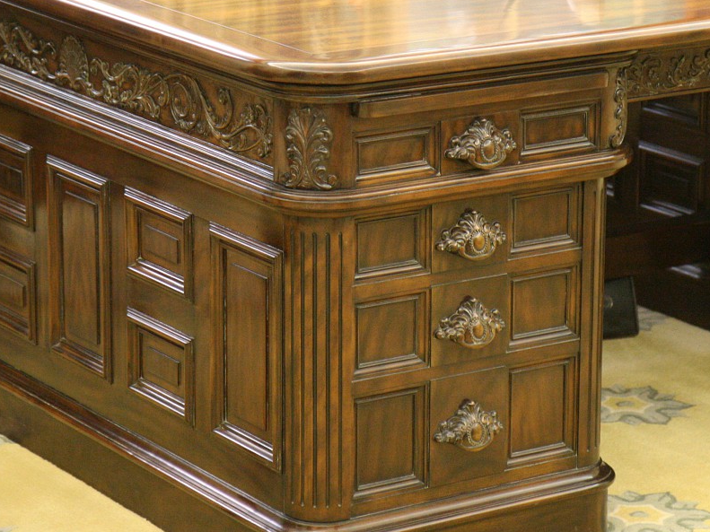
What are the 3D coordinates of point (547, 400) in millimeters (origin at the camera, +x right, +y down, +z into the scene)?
(284, 199, 4402)

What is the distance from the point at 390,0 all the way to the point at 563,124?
415 millimetres

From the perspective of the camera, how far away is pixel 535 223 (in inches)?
168

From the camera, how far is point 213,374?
14.4 ft

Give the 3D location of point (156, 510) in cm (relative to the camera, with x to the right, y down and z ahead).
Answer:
(-31, 38, 467)

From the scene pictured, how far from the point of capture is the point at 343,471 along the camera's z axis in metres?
4.14

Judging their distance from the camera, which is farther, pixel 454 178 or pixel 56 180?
pixel 56 180

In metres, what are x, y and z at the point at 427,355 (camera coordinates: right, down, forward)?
(0.10, 0.13, 4.20)

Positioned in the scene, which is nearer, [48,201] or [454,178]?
[454,178]

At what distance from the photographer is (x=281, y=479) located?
166 inches

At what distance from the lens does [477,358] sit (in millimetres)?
4276

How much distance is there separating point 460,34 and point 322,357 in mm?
476

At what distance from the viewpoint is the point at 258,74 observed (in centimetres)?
381

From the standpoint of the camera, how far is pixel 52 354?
5021 mm

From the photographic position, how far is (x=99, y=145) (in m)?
4.64

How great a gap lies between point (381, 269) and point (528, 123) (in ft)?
0.96

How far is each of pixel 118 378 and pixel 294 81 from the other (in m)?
1.11

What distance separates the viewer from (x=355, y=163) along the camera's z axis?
3.90m

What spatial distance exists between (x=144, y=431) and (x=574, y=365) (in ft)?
2.38

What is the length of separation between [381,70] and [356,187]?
20cm
